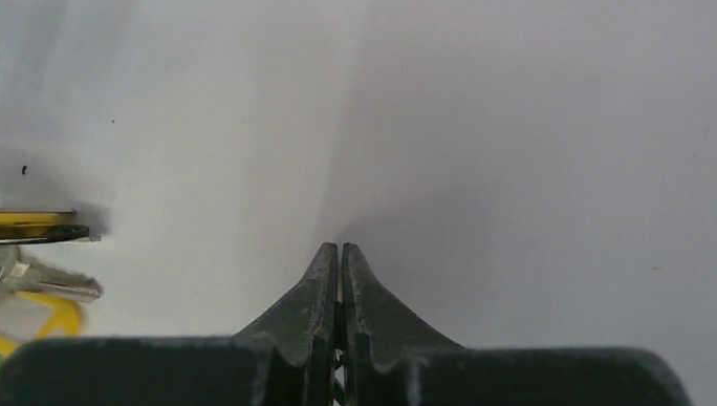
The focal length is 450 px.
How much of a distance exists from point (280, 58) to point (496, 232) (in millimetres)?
96

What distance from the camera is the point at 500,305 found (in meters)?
0.15

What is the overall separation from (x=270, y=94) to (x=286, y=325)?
3.96 inches

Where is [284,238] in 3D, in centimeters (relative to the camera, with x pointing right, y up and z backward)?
(-2.5, -1.2, -15.4)

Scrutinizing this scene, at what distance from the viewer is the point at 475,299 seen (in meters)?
0.15

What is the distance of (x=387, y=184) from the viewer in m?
0.15

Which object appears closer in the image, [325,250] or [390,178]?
[325,250]

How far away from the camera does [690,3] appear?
0.505 feet

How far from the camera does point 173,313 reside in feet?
0.50

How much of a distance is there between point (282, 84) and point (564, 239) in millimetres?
109

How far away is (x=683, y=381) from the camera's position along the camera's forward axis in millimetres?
143

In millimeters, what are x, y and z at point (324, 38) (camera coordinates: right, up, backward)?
(-12, 59, -160)

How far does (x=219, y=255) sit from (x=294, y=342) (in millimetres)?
91

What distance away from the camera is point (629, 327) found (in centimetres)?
14.5

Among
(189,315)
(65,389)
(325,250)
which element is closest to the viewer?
(65,389)

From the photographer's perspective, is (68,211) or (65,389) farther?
(68,211)

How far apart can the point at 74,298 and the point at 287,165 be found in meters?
0.09

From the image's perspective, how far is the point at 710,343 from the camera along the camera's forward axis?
0.471 feet

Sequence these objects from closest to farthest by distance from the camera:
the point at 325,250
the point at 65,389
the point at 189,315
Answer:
the point at 65,389 < the point at 325,250 < the point at 189,315

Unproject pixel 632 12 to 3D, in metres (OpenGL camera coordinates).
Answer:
(0.093, 0.065, -0.155)

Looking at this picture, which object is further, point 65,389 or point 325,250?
point 325,250

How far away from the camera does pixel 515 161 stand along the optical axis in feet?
0.50

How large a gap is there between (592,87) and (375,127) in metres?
0.07
